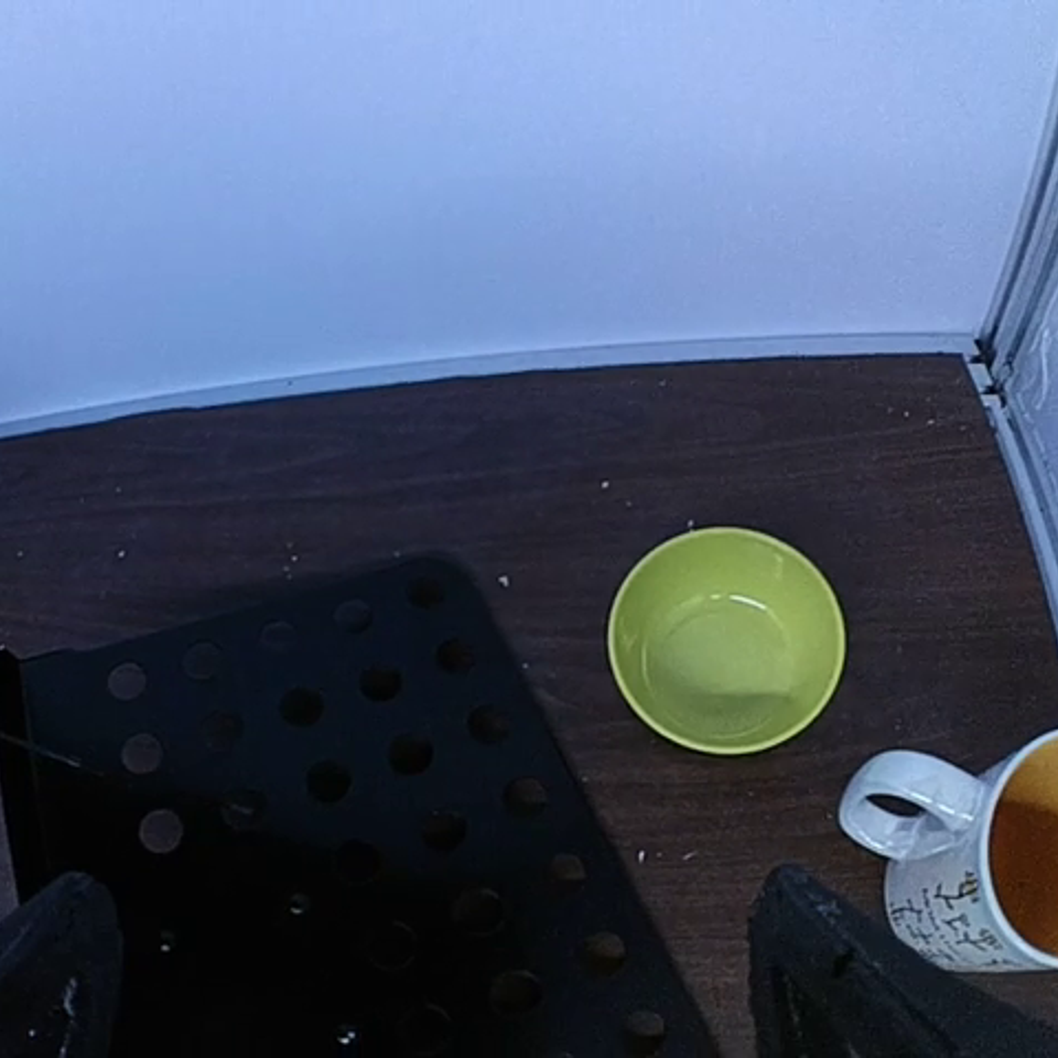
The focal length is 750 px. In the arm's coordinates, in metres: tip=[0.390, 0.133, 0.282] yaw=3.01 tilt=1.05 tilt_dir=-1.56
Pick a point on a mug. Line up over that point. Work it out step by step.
Mug: at (992, 909)
Where the gripper would land: (569, 960)
Offset right in the image ≈ 0.155 m
Offset up in the image ≈ -0.014 m (measured in the arm's xy plane; from this camera angle, the point appears above the landing spot)
Image right, in the arm's axes = (cos(yaw), sin(yaw)) = (cos(3.01), sin(3.01)) = (-0.991, 0.131)
Image up, in the arm's axes = (-sin(yaw), cos(yaw)) = (-0.131, -0.991)
Move = offset right · image right + offset up · image up = 0.155 · (-0.991, 0.131) + (-0.014) · (-0.131, -0.991) = (-0.152, 0.034) m
Target = tip + move = (0.390, 0.133) + (-0.152, 0.034) = (0.238, 0.167) m
Length of the move = √((-0.152)² + 0.034²) = 0.156 m
Lined up already (within 0.02 m)? 0.156 ≥ 0.02, so no
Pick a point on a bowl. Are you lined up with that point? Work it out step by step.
Bowl: at (724, 622)
Where the gripper would land: (569, 960)
Offset right in the image ≈ 0.094 m
Offset up in the image ≈ 0.157 m
Image right, in the arm's axes = (cos(yaw), sin(yaw)) = (cos(3.01), sin(3.01)) = (-0.991, 0.131)
Image up, in the arm's axes = (-sin(yaw), cos(yaw)) = (-0.131, -0.991)
Move = offset right · image right + offset up · image up = 0.094 · (-0.991, 0.131) + 0.157 · (-0.131, -0.991) = (-0.114, -0.143) m
Target = tip + move = (0.390, 0.133) + (-0.114, -0.143) = (0.276, -0.010) m
Length of the move = √((-0.114)² + (-0.143)²) = 0.183 m
Lined up (within 0.02 m)? 0.183 ≥ 0.02, so no
